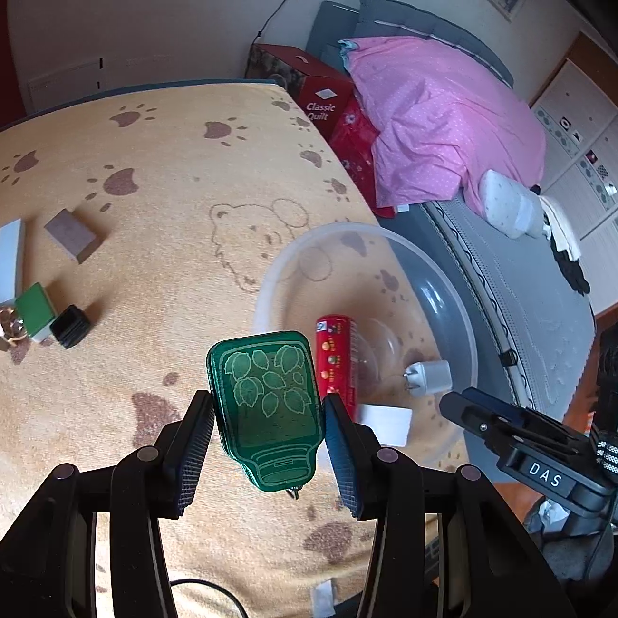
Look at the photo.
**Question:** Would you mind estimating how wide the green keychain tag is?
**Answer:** Roughly 41 mm

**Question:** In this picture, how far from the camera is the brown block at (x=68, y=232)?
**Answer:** Roughly 209 mm

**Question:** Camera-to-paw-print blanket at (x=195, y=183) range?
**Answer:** Roughly 271 mm

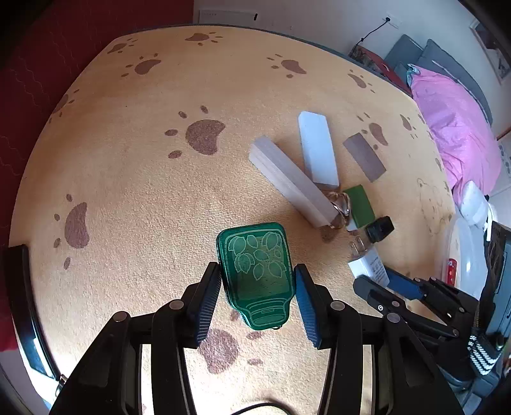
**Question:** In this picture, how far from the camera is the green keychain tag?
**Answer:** Roughly 110 mm

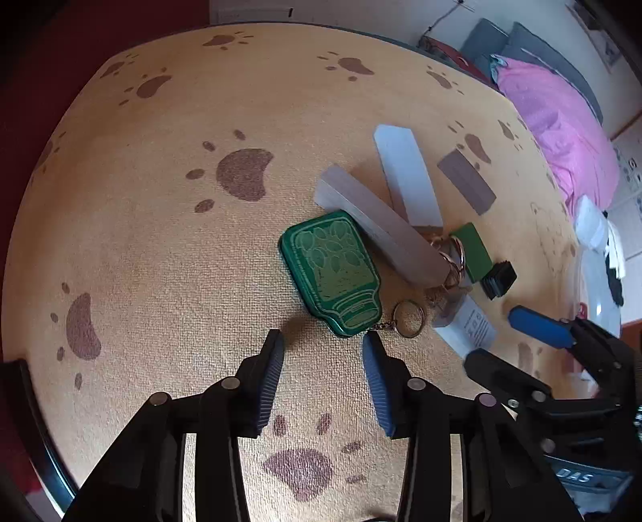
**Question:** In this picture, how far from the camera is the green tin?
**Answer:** Roughly 125 mm

